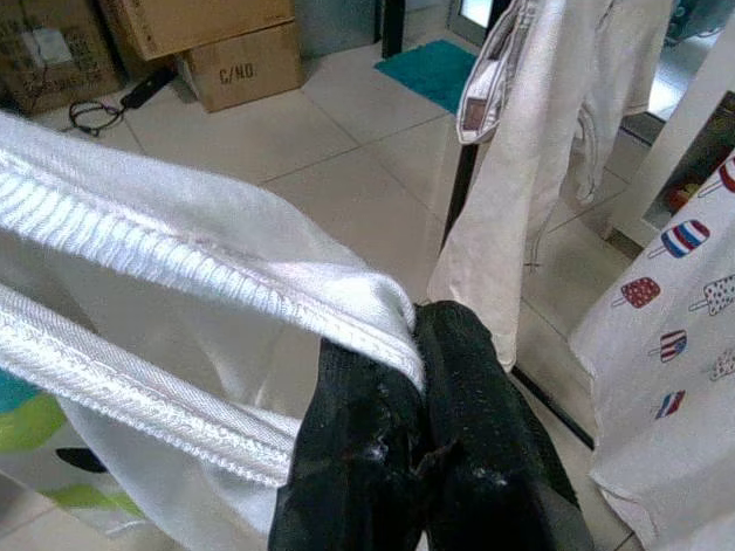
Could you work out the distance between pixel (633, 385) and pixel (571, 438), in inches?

11.6 in

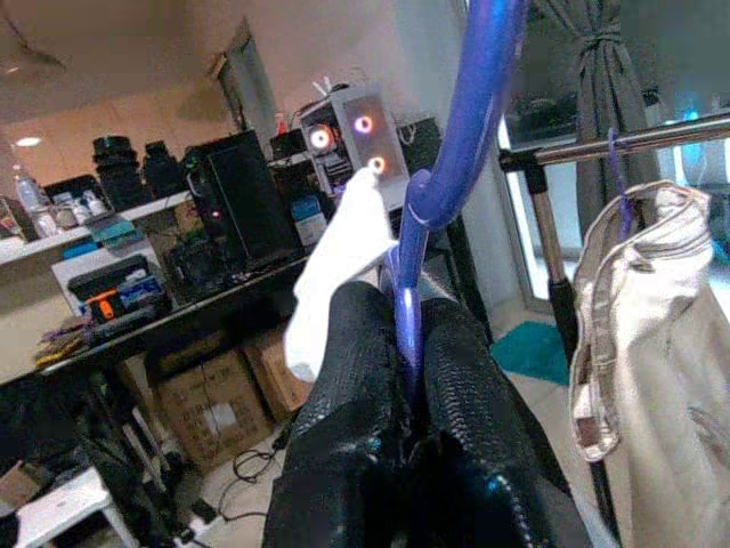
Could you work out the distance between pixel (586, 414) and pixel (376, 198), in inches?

21.1 in

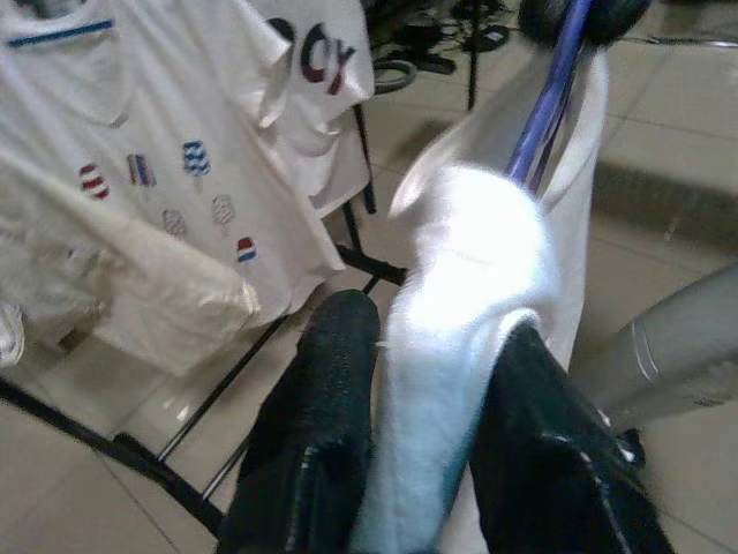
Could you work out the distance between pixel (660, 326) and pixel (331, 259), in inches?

21.6 in

